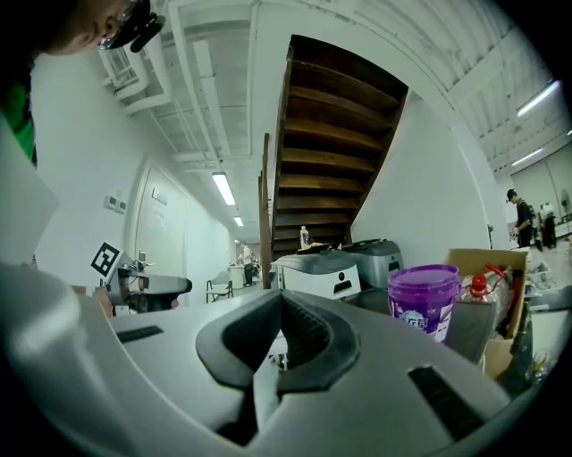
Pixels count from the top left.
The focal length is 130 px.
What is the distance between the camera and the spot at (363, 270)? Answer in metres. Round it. Roughly 1.14 m from the viewpoint.
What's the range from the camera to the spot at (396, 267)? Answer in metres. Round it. I'd estimate 1.04 m.
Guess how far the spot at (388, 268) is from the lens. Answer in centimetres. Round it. Approximately 102 cm.
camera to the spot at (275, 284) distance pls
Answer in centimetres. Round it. Maybe 108 cm.
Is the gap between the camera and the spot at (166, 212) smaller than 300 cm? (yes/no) yes
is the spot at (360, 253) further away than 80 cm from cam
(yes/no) yes
